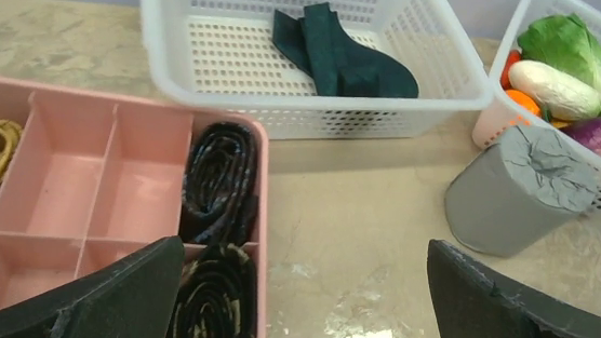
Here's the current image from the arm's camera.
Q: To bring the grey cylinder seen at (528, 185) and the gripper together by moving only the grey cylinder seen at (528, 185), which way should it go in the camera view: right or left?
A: left
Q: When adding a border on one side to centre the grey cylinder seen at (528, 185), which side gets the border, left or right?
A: right
